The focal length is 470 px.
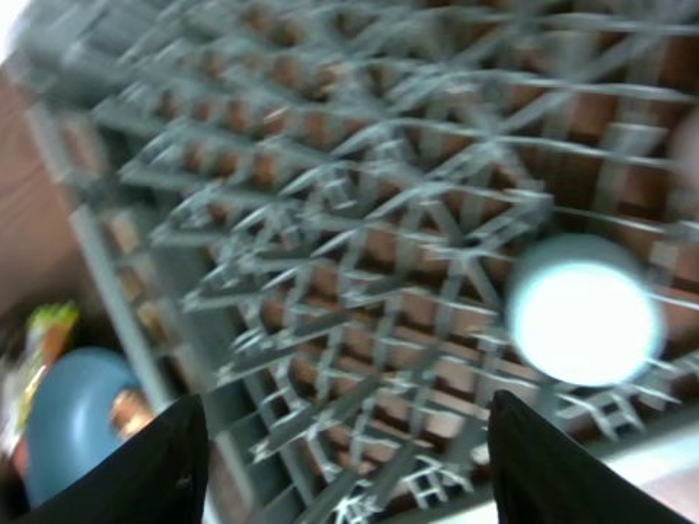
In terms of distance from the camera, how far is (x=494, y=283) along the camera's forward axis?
30.9 cm

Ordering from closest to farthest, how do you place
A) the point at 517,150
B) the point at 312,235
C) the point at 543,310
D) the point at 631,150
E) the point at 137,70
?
the point at 543,310
the point at 631,150
the point at 517,150
the point at 312,235
the point at 137,70

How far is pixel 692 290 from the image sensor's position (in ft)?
0.87

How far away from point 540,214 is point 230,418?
262 millimetres

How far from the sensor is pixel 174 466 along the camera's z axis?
0.07 m

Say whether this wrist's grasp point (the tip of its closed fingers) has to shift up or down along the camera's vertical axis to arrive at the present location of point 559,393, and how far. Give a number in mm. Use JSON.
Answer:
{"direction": "down", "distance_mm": 45}

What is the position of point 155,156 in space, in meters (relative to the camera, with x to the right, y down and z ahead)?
(-0.173, -0.094, 0.420)

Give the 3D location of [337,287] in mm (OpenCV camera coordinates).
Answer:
(-9, 19, 358)

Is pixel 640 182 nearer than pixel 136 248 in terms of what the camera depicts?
Yes

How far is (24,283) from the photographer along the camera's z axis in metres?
0.53

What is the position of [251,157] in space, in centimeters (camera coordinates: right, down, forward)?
(-7.9, -8.4, 38.0)

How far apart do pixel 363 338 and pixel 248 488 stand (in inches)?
5.22

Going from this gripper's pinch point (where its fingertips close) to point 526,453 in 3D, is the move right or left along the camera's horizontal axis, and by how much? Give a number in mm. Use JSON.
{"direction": "right", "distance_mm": 29}

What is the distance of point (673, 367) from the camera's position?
27.0 centimetres

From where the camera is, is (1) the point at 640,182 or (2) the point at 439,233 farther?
(2) the point at 439,233

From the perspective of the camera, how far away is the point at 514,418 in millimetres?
83

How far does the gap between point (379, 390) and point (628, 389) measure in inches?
6.23

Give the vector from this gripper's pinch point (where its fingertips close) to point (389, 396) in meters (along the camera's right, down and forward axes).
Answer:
(0.029, 0.065, 0.254)

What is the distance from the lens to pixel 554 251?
0.23 meters

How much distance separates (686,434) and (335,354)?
22.4 centimetres

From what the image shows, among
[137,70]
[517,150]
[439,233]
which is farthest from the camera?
[137,70]

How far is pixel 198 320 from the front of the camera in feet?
1.23

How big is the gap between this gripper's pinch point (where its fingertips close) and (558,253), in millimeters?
166

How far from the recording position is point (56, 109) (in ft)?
1.23

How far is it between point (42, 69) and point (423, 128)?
1.028 feet

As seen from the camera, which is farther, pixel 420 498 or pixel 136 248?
pixel 136 248

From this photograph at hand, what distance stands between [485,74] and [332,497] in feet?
0.97
